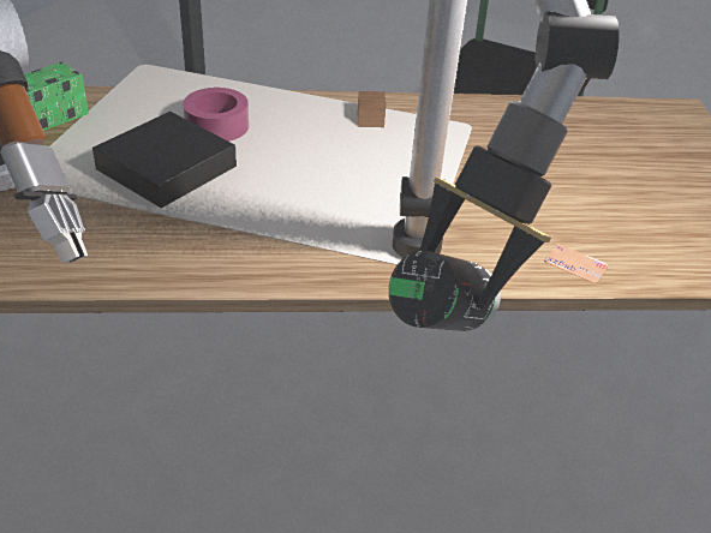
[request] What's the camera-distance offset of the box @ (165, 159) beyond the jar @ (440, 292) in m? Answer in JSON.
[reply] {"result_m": 0.62}
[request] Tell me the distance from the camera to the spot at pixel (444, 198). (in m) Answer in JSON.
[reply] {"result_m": 0.82}
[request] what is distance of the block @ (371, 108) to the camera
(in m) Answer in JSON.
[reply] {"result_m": 1.54}
